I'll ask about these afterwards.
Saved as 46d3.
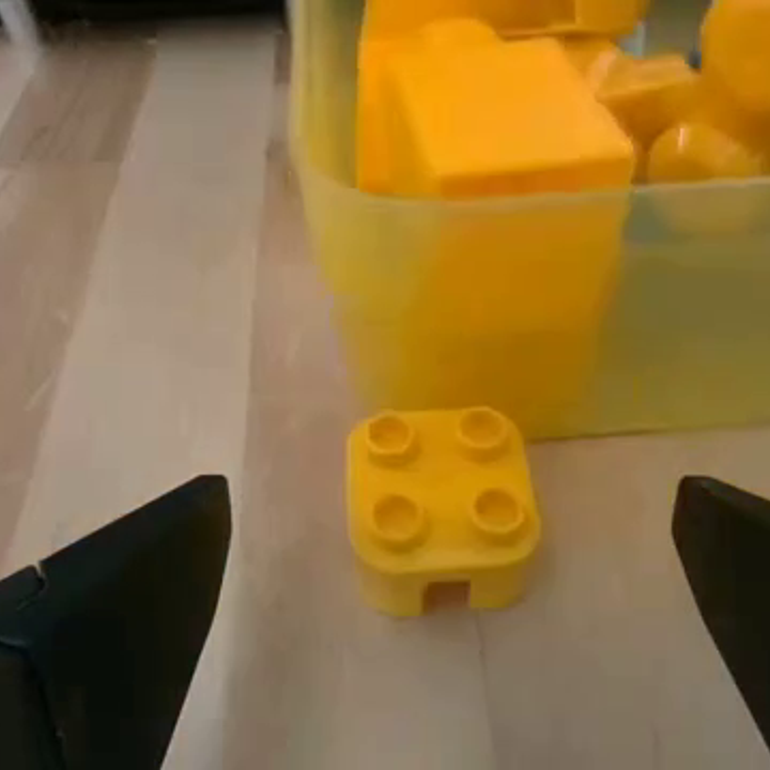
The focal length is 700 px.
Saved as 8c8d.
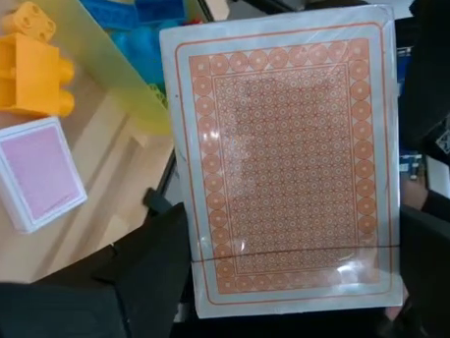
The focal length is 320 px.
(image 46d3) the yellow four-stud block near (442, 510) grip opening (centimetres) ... 3.2
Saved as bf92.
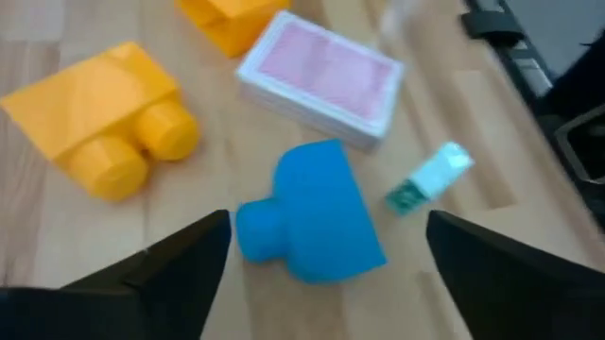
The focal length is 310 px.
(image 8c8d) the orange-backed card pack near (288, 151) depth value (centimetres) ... 9.4
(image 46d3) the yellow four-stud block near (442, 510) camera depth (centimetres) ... 11.6
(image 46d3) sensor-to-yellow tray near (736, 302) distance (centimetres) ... 11.9
